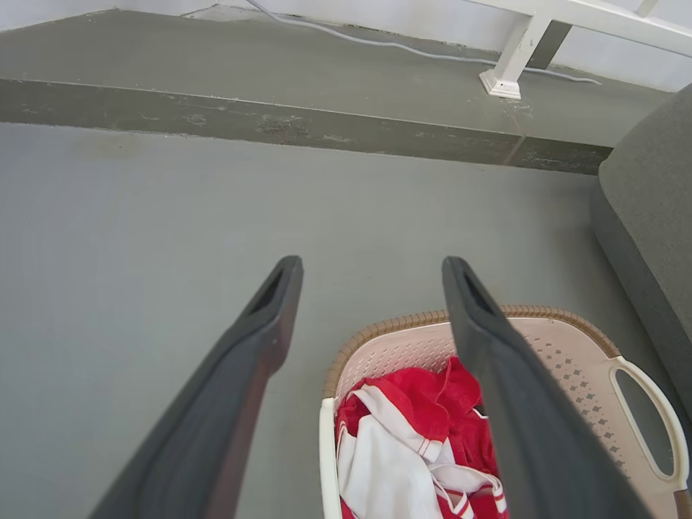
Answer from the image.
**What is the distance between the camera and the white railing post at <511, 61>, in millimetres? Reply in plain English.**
From the lens, the white railing post at <511, 61> is about 633 millimetres away.

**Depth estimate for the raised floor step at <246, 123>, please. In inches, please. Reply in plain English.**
The depth of the raised floor step at <246, 123> is 22.1 inches.

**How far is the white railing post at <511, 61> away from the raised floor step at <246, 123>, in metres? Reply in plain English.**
Going straight from the white railing post at <511, 61> to the raised floor step at <246, 123> covers 0.500 metres.

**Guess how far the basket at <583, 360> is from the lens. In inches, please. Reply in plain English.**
The basket at <583, 360> has a depth from the camera of 13.8 inches.

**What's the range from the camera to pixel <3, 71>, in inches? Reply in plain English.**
From the lens, pixel <3, 71> is about 18.9 inches away.

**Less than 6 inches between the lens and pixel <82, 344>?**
nope

